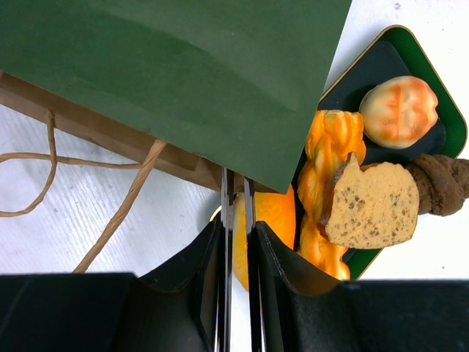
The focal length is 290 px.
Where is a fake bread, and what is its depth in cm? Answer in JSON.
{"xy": [370, 210], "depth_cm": 27.5}
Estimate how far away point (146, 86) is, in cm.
12.6
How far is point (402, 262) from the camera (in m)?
0.375
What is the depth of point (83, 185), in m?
0.254
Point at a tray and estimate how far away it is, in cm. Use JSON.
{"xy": [394, 54], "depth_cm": 32.9}
